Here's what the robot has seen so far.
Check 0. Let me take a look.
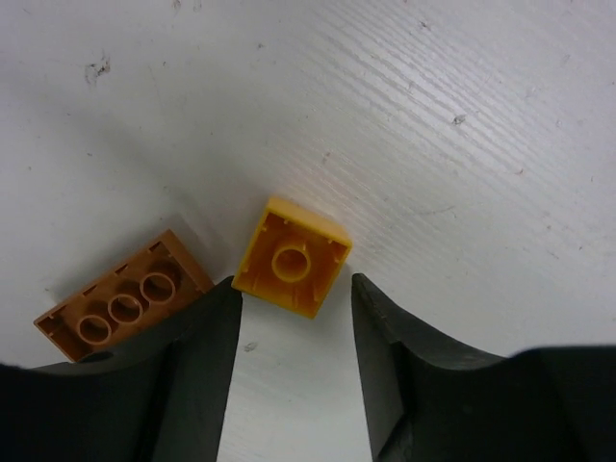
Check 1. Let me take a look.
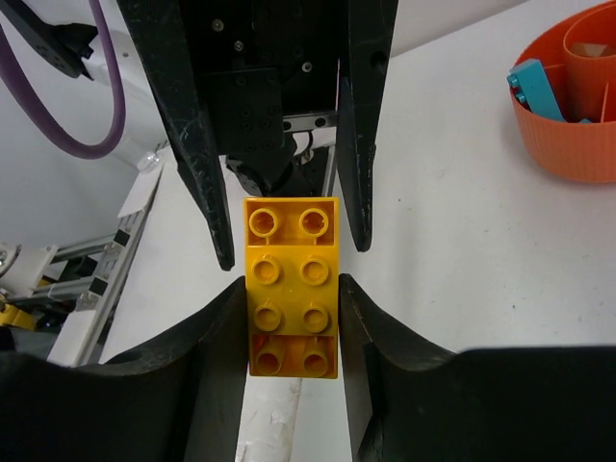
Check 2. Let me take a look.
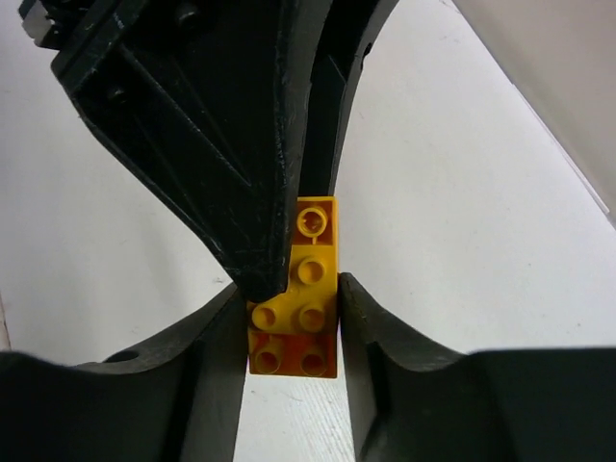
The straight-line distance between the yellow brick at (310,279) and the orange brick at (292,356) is 2.8 cm.
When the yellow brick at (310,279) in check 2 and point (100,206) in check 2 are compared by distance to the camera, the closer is the yellow brick at (310,279) in check 2.
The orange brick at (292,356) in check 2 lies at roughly 13.1 cm from the camera.
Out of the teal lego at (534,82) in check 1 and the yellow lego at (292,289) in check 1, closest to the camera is the yellow lego.
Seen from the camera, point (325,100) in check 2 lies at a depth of 12.6 cm.
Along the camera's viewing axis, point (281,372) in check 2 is 13.3 cm out.
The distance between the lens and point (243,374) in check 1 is 11.5 cm.
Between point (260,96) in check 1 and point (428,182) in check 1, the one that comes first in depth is point (260,96) in check 1.
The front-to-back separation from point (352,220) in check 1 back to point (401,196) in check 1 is 29.7 cm.
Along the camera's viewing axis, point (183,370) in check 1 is 6.8 cm out.
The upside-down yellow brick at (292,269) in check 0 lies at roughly 13.7 cm from the camera.
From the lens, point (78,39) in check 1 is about 41.7 cm away.
